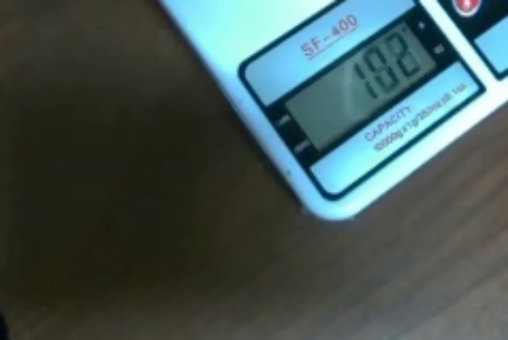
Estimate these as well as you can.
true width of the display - 2.0 cm.
